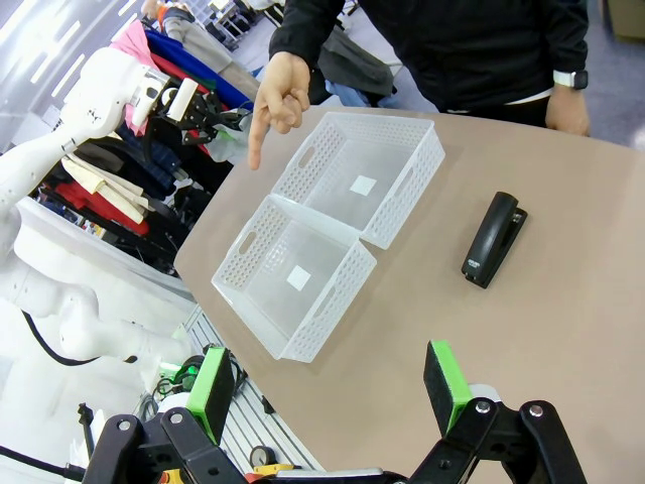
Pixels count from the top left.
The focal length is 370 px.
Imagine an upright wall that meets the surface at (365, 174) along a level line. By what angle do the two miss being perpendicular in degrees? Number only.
1
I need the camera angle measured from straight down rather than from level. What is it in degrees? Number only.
50
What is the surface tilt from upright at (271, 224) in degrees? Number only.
7
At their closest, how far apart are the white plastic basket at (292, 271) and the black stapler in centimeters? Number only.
15
